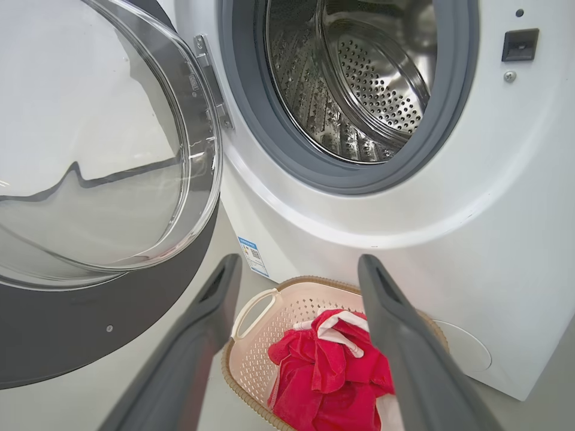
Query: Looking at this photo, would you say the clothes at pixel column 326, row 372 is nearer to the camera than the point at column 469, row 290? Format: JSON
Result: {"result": false}
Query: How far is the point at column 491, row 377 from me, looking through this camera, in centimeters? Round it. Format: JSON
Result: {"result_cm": 39}
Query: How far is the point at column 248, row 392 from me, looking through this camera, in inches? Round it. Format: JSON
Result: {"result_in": 17}
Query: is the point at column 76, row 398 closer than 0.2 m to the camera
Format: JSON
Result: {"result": false}
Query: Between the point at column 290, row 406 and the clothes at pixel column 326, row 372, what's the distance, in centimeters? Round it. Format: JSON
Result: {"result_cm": 6}
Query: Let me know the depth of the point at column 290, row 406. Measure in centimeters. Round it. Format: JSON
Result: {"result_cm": 39}
